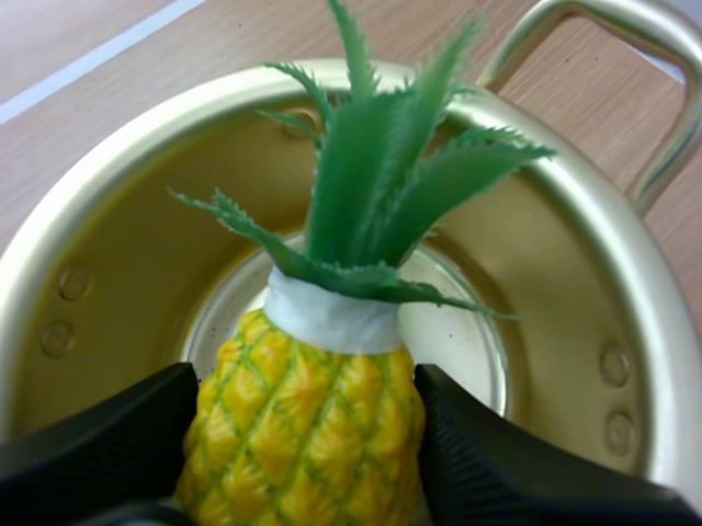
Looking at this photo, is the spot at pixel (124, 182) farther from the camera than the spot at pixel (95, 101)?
no
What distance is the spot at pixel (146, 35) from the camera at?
The spot at pixel (146, 35) has a depth from the camera of 21.5 cm.
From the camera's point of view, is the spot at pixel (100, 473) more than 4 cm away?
yes
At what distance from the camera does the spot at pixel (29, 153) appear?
From the lens, the spot at pixel (29, 153) is about 19.7 cm away.
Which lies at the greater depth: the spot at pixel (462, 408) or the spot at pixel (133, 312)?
Ranking the spot at pixel (462, 408) and the spot at pixel (133, 312) by depth, the farther comes out as the spot at pixel (133, 312).
